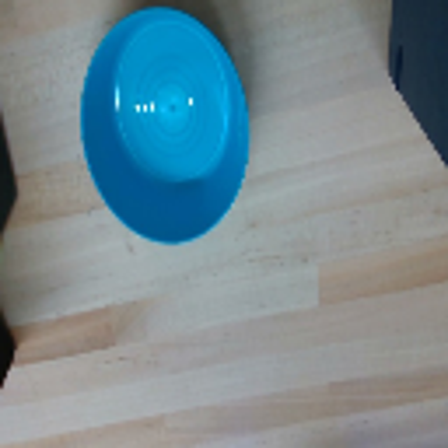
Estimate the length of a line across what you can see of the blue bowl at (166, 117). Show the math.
True size ≈ 12.1 cm
Edge pixels: (82, 126), (246, 126)
Apparent size = 246 - 82 = 164 px
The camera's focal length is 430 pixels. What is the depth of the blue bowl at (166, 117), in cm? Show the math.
Depth = focal length · true size / apparent size = 430 · 12.1 / 164 = 31.7 cm
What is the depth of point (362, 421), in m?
0.449
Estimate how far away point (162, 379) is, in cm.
42.9
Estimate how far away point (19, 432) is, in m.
0.450
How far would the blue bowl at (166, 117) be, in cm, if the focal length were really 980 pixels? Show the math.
Depth = focal length · true size / apparent size = 980 · 12.1 / 164 = 72.3 cm
